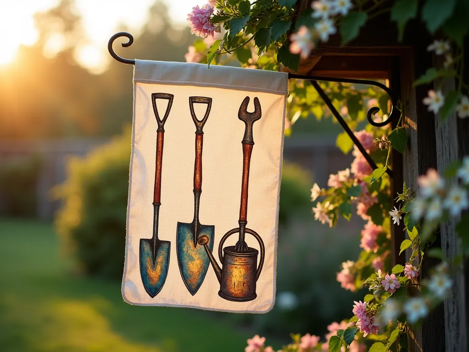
how far between the black iron flag bracket at (320, 93) and the linen fabric flag at (204, 188)
Round it. 0.3 m
How far into the scene is the black iron flag bracket at (320, 93), counting from the camera? Round it. 1.3 m
Estimate, in the real 3D scene, the distance from the point at (449, 3) to the point at (232, 251). Round it. 0.5 m
